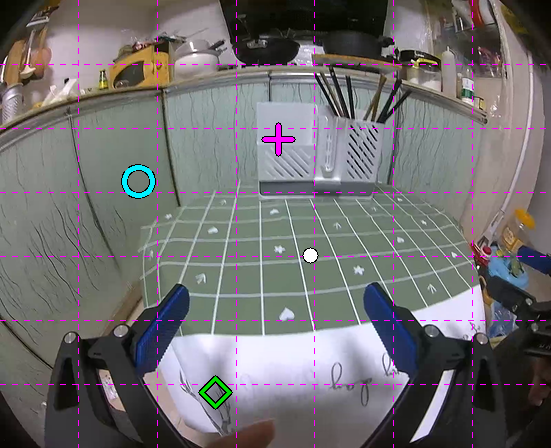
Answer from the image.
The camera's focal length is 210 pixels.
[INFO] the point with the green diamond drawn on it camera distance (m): 0.137
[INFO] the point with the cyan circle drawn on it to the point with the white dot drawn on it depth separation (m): 0.377
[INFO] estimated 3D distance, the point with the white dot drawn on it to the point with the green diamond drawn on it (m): 0.199
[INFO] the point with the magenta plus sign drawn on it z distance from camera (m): 0.358
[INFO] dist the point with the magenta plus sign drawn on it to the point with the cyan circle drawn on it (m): 0.588
